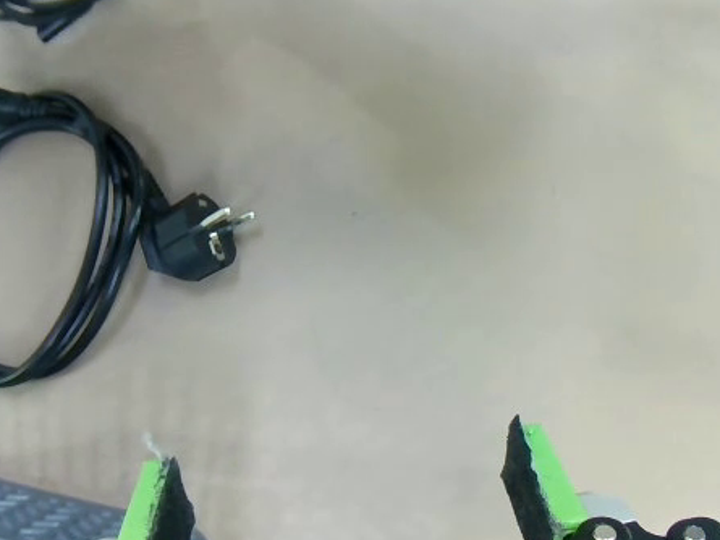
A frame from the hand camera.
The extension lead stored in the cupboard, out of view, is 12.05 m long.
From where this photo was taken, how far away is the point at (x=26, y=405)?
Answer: Roughly 28.3 cm.
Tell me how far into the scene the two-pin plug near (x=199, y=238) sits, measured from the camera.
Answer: Roughly 25.4 cm.
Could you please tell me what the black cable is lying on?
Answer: A plain beige surface
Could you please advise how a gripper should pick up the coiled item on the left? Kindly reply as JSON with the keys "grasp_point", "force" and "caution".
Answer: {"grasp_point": "the bundled loops of the coil", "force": "gentle but firm", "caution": "avoid pulling on or bending the metal prongs"}
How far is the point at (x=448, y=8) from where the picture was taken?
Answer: Roughly 28.4 cm.
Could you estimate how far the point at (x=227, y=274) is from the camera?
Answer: Roughly 28.2 cm.
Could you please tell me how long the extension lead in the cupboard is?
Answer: 12.05 m
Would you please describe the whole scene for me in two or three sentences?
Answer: A coiled black power cable with a plug lies on the left side of a plain beige surface, and part of another black cord or connector shows in the top left corner. Two green and black gripper fingers reach in from the bottom edge, with a grey textured object in the bottom left corner. The middle and right of the surface are mostly empty.
